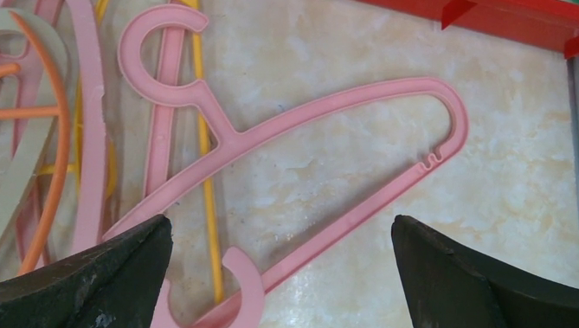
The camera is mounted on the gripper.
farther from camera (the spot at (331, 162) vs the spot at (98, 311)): The spot at (331, 162)
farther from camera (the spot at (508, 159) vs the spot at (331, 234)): The spot at (508, 159)
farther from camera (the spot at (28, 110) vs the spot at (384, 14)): The spot at (384, 14)
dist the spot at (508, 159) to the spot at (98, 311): 38.2 cm
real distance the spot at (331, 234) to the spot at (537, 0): 25.2 cm
